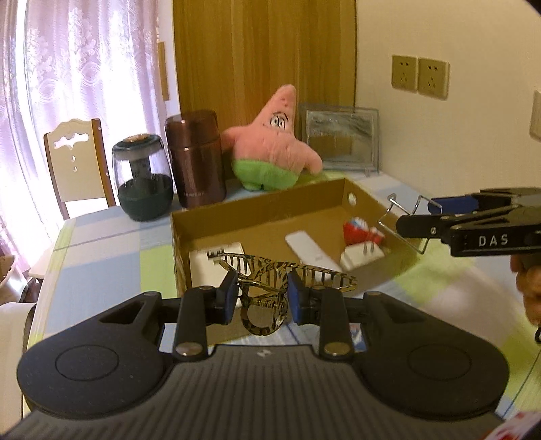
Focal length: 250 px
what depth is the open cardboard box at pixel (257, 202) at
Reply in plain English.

The camera depth at the open cardboard box at pixel (257, 202) is 441 mm.

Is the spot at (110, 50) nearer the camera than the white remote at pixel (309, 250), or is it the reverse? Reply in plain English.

In the comparison between the spot at (110, 50) and the white remote at pixel (309, 250), the closer to the camera is the white remote at pixel (309, 250).

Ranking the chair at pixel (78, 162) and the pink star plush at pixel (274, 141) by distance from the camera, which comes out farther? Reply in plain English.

From the camera's viewpoint, the farther of the chair at pixel (78, 162) and the pink star plush at pixel (274, 141) is the chair.

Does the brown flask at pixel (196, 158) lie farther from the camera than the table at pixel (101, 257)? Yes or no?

Yes.

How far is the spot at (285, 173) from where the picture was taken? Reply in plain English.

The depth of the spot at (285, 173) is 534 mm.

